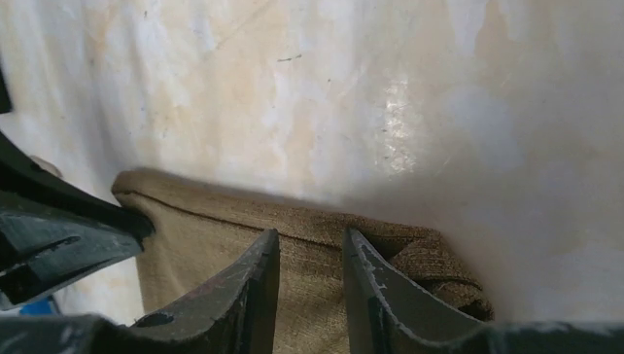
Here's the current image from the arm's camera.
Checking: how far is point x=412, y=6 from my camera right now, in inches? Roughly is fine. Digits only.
4
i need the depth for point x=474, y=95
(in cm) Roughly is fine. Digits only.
11
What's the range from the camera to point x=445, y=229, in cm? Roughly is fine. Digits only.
12
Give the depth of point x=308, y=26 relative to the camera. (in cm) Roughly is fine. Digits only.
14
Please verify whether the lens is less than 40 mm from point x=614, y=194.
no
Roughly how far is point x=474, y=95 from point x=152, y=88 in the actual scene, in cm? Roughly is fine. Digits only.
18
